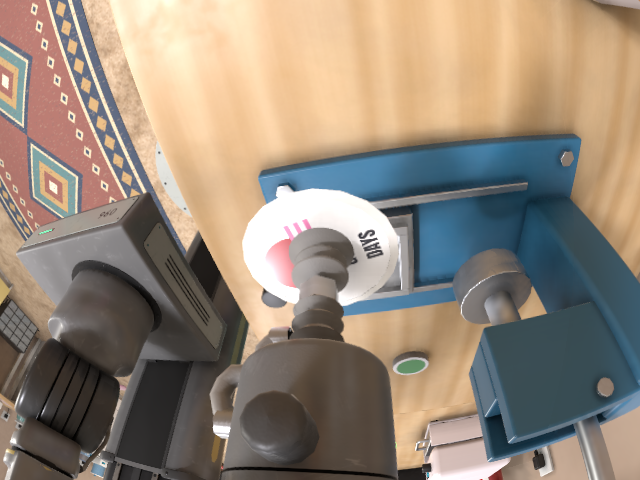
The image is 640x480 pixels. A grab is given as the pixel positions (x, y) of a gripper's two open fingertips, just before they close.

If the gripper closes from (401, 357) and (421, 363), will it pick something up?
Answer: No

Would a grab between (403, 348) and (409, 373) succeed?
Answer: Yes

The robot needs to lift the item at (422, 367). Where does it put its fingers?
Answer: [[385, 365], [434, 356]]

